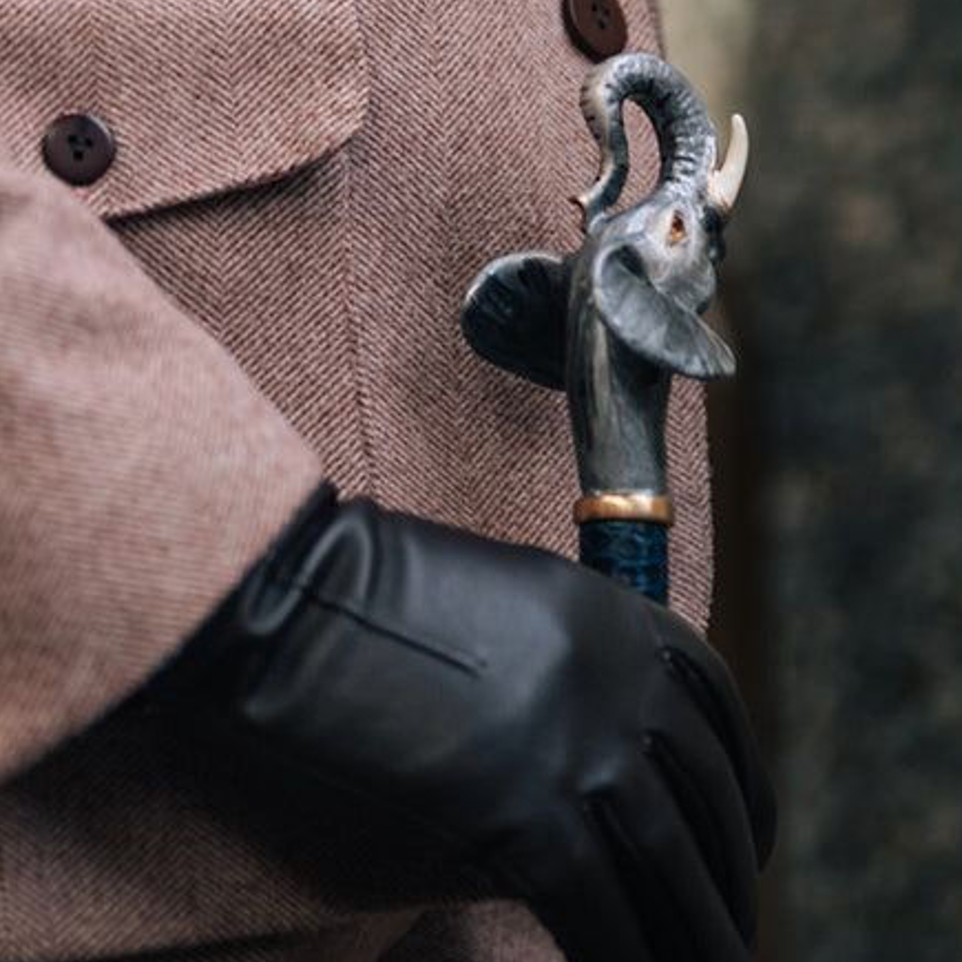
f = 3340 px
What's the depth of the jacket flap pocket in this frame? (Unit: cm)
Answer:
Roughly 98 cm from the viewpoint.
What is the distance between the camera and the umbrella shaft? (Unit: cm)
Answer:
102 cm from the camera.
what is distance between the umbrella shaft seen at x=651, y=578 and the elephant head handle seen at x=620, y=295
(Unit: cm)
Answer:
Looks like 9 cm.
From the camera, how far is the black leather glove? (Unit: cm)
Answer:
Maybe 91 cm.
